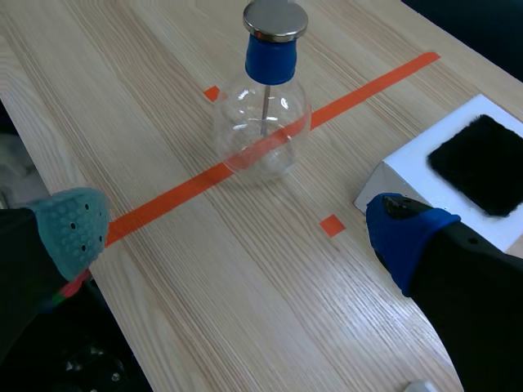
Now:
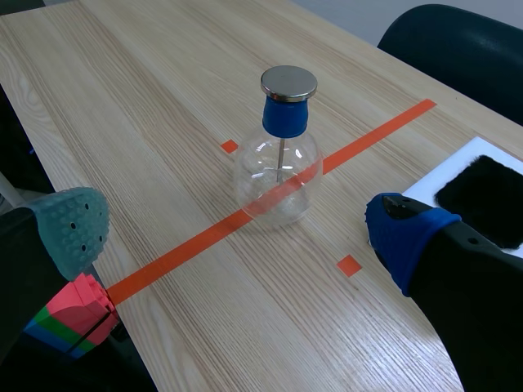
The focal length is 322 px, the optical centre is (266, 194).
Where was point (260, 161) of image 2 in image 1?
[243, 110]
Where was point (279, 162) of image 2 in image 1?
[264, 113]
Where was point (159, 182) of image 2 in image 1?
[134, 129]
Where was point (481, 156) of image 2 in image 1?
[482, 116]
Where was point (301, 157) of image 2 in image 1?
[287, 107]
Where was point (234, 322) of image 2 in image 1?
[209, 280]
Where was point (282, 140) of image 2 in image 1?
[267, 88]
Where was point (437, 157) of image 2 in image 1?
[434, 115]
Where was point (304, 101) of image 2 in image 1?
[292, 42]
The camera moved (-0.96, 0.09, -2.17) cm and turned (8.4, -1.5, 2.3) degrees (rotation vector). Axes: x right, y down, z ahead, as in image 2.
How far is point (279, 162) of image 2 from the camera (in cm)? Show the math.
In image 1: (264, 113)
Lens distortion: small
Corrected for the turn = (264, 113) rotated by (-8.4, 1.5, -2.3) degrees = (270, 162)
Disparity in x = 270 − 279 = -9 px, too small to triangulate
Depth by eye ≈ 29.4 cm
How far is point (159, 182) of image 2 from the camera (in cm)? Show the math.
In image 1: (134, 129)
Lens distortion: small
Corrected for the turn = (134, 129) rotated by (-8.4, 1.5, -2.3) degrees = (144, 182)
Disparity in x = 144 − 159 = -15 px
Pixels from centre = 144 − 266 = -122 px
Depth = (focal length × move right − pixels from centre × move ahead) ÷ disparity = (322 × (-0.96) − (-122) × (-2.17)) ÷ (-15) = (-309.12 − 264.74) ÷ (-15) = -573.86 ÷ (-15) = 38.3 cm
